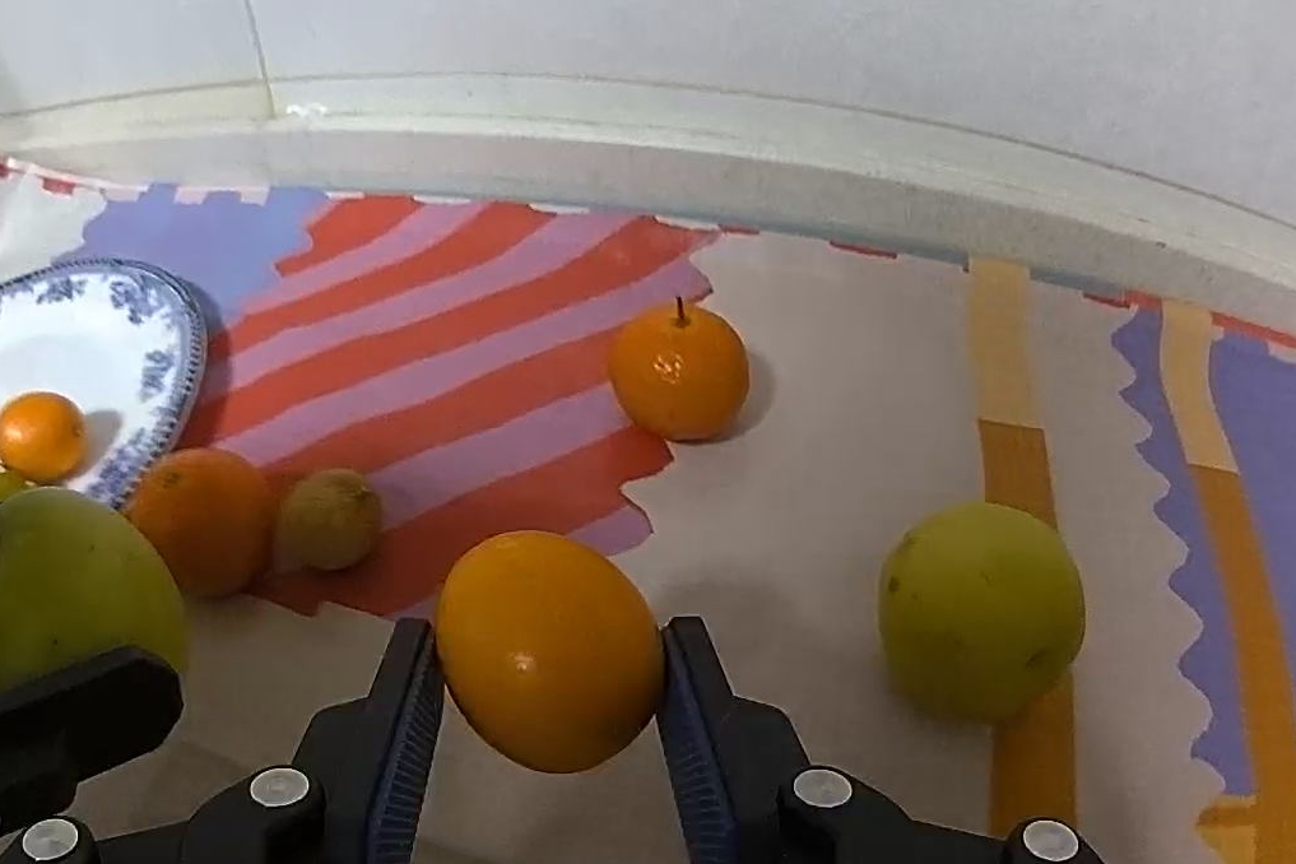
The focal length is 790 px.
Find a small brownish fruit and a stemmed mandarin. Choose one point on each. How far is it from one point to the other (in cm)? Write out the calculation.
Small brownish fruit: at (328, 518), depth ≈ 19.5 cm
Stemmed mandarin: at (678, 371), depth ≈ 21.5 cm
Gap in the image plane ≈ 10.0 cm
Depth gap = 21.5 - 19.5 = 2.0 cm
Straight-line distance = √(gap in the image plane² + depth gap²) = √(10.0² + 2.0²) = 10.2 cm
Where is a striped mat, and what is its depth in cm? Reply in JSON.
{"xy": [474, 330], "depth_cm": 27.6}
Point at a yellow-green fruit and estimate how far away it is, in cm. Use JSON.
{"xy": [980, 611], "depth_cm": 14.0}
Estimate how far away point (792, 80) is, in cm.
26.0
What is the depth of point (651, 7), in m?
0.256
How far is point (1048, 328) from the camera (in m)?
0.247
